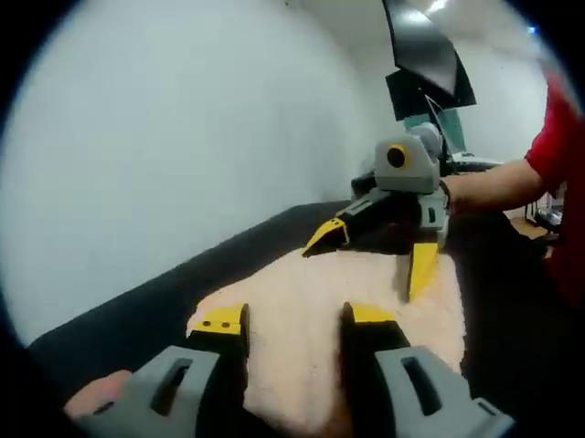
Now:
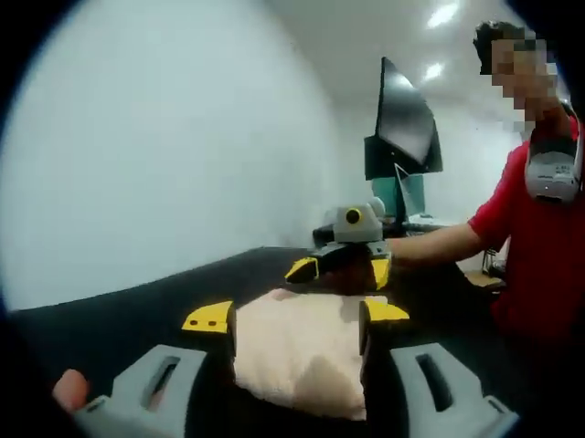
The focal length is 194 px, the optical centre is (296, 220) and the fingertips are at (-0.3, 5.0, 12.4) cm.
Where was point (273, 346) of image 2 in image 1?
[292, 336]
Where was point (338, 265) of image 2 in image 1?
[379, 223]
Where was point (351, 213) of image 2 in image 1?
[393, 152]
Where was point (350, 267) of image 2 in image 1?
[401, 220]
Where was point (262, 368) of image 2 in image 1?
[278, 366]
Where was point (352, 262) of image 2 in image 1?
[402, 215]
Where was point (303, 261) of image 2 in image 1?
[328, 227]
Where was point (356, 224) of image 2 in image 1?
[401, 168]
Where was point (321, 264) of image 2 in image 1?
[352, 226]
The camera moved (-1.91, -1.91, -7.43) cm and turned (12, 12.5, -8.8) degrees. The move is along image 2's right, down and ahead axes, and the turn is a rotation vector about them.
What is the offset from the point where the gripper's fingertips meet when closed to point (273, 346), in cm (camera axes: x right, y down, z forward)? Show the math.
In image 1: (292, 336)
Lens distortion: too large to triangulate
Estimated depth ≈ 18.1 cm
Right of the camera ≈ -2.5 cm
Down from the camera ≈ 14.0 cm
From the fingertips = (right, down, depth) − fingertips = (-2.5, 14.0, 18.1) − (-0.3, 5.0, 12.4) = (-2.2, 9.0, 5.7) cm
Would the fingertips close on that exact spot? no
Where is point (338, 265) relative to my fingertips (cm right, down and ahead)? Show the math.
In image 1: (379, 223)
Lens distortion: small
Without the rotation = (379, 223) rotated by (-12, -12.5, 8.8) degrees = (330, 272)
Parallax in x = 330 − 338 = -8 px, too small to triangulate
Estimated depth ≈ 30.4 cm
Right of the camera ≈ 6.8 cm
Down from the camera ≈ 7.4 cm
From the fingertips = (right, down, depth) − fingertips = (6.8, 7.4, 30.4) − (-0.3, 5.0, 12.4) = (7.1, 2.4, 18.0) cm
Would the fingertips close on that exact spot? no
